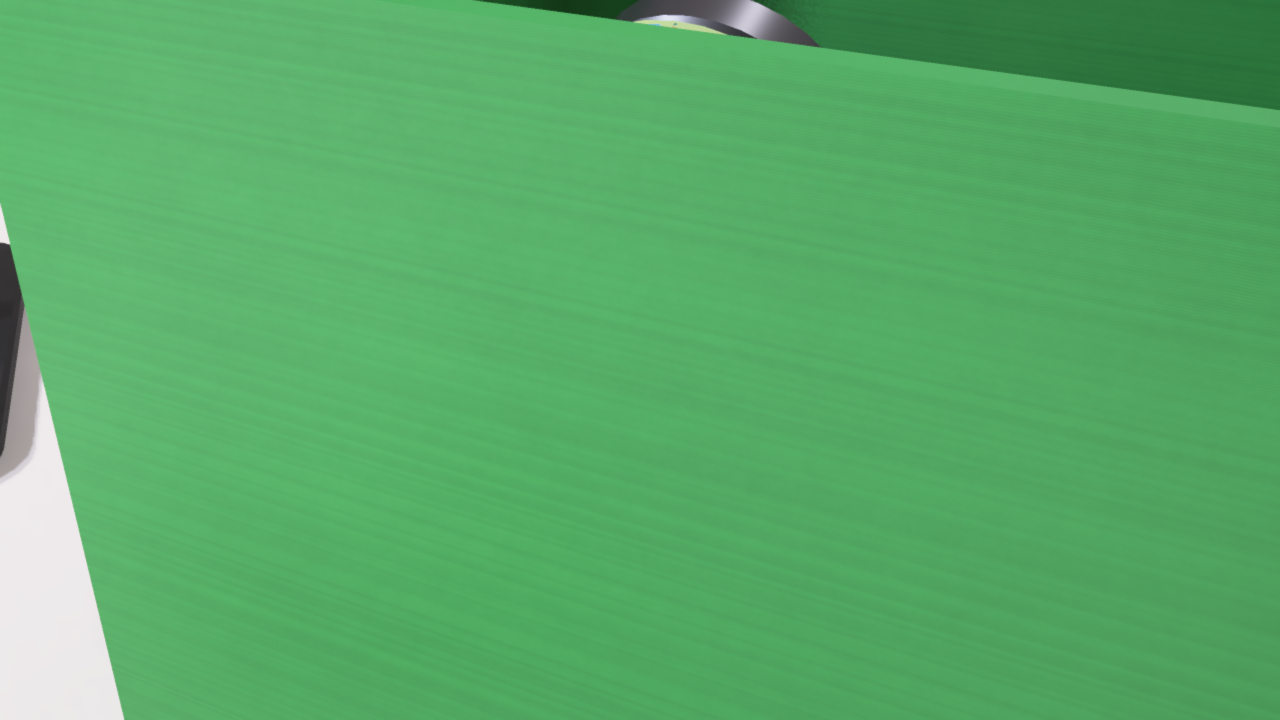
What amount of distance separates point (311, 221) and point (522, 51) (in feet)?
0.15

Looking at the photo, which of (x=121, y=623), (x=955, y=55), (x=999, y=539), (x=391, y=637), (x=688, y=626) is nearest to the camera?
(x=999, y=539)

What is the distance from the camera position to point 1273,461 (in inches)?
5.28

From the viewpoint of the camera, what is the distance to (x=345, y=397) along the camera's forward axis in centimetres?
19.1

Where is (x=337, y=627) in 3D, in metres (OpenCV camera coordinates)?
(-0.054, 0.048, 0.217)

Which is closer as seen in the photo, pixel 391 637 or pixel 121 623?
pixel 391 637

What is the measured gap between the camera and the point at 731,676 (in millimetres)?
182

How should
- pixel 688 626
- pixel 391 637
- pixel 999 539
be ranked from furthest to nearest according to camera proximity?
pixel 391 637, pixel 688 626, pixel 999 539

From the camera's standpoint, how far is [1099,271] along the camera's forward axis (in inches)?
5.23

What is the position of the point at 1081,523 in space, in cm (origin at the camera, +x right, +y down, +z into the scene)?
(5.4, 2.0, 14.7)

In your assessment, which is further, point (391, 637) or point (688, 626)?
point (391, 637)

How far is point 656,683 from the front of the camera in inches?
7.46

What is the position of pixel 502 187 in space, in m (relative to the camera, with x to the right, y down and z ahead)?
(-0.018, -0.023, 0.161)

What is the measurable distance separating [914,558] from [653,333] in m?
0.04

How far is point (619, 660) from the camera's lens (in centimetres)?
19.1

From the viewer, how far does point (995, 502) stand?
5.94 inches

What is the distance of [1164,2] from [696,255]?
0.651 ft

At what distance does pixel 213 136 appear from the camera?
0.18m

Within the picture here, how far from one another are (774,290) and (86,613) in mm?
308

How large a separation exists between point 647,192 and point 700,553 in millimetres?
54

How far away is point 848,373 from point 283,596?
12.1cm

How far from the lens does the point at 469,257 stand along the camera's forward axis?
16.9 cm

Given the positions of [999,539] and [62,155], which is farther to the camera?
[62,155]
